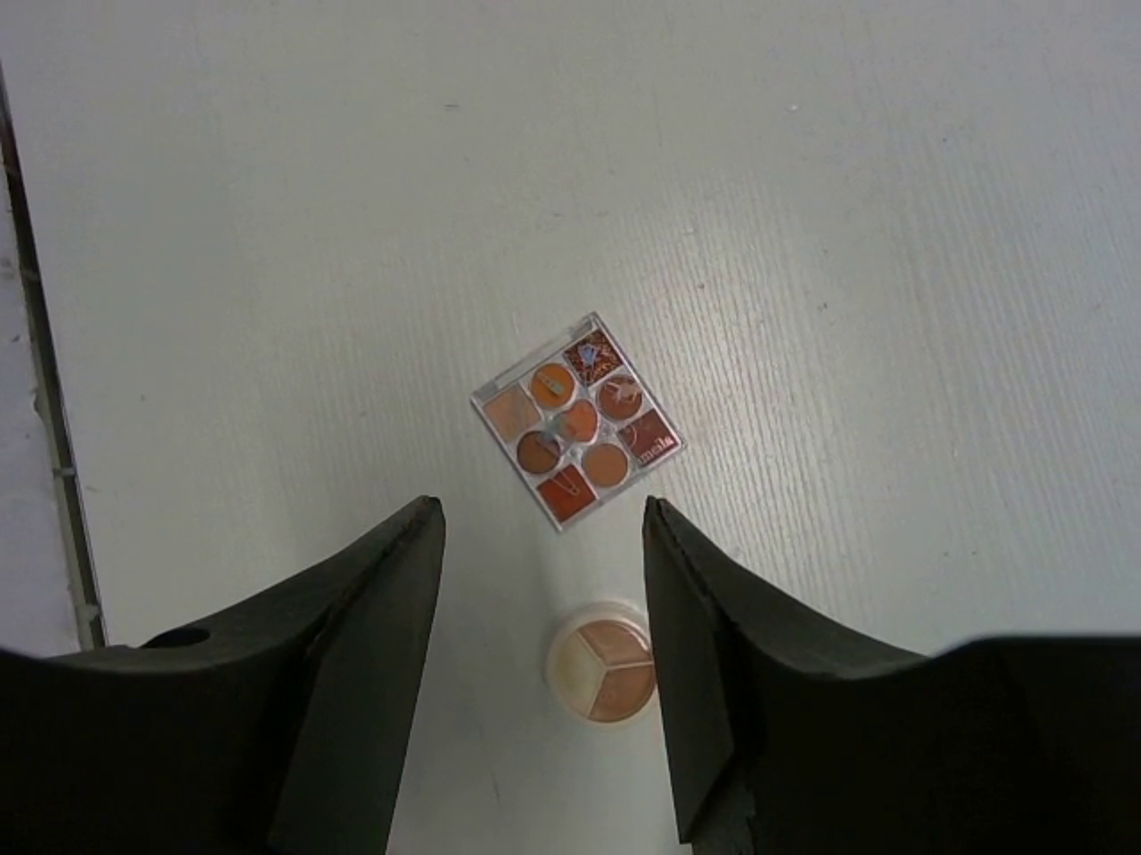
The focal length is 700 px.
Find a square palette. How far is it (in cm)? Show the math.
Location: (573, 414)
Edge pixels: (531, 353), (623, 489)
Apparent span = sqrt((623 - 531)^2 + (489 - 353)^2) = 164 px
Actual span: about 7.1 cm
Depth = focal length * actual span / apparent span = 700 * 7.1 / 164 = 30.3 cm
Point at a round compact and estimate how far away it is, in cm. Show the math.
Location: (599, 659)
Edge pixels: (601, 604), (601, 725)
Apparent span = 725 - 604 = 121 px
Actual span: about 4.8 cm
Depth = focal length * actual span / apparent span = 700 * 4.8 / 121 = 27.8 cm
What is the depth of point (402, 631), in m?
0.115
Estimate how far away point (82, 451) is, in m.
0.311
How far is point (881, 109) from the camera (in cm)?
30.6
